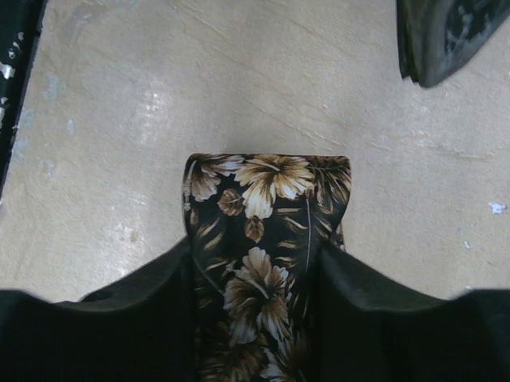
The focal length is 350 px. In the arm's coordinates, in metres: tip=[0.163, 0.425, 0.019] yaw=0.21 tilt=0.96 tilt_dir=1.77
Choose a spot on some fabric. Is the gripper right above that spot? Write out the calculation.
Fabric: at (266, 201)
Spot straight below the gripper: (255, 228)
Offset right in the picture ≈ 0.003 m
Offset up in the picture ≈ 0.011 m
Picture right, in the arm's axes = (cos(yaw), sin(yaw)) = (cos(0.21), sin(0.21)) = (0.978, 0.208)
Picture up, in the arm's axes = (-sin(yaw), cos(yaw)) = (-0.208, 0.978)
Move = offset right * picture right + offset up * picture up = 0.003 * (0.978, 0.208) + 0.011 * (-0.208, 0.978) = (0.001, 0.011) m
New position = tip + move = (0.163, 0.425) + (0.001, 0.011) = (0.164, 0.436) m
Length of the move = sqrt(0.001^2 + 0.011^2) = 0.011 m
Lined up (within 0.02 m)? 0.011 < 0.02, so yes
